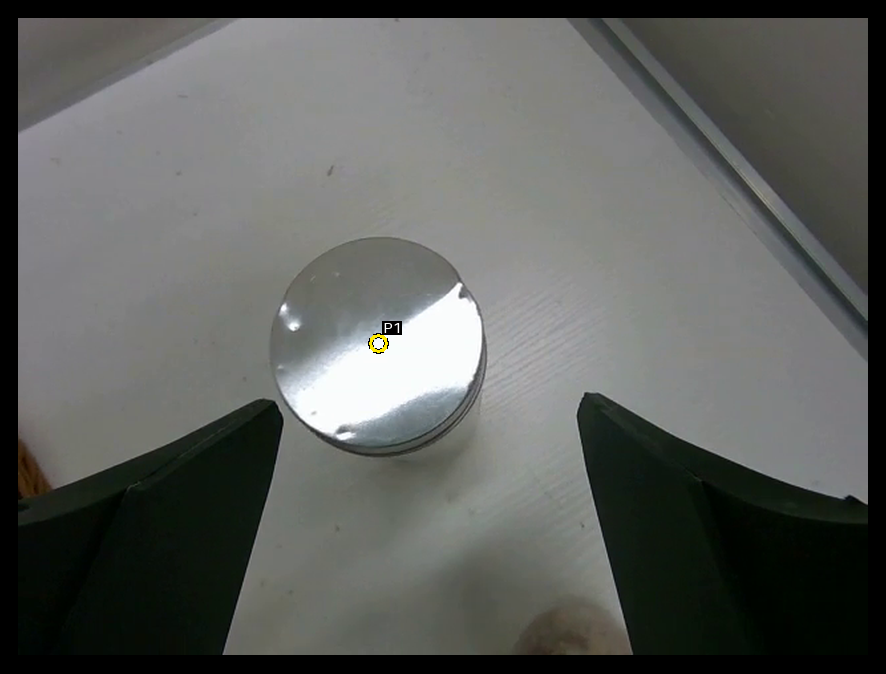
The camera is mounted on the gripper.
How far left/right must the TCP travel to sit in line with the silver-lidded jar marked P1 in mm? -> Left 12 mm
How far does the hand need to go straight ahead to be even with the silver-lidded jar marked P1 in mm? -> 6 mm
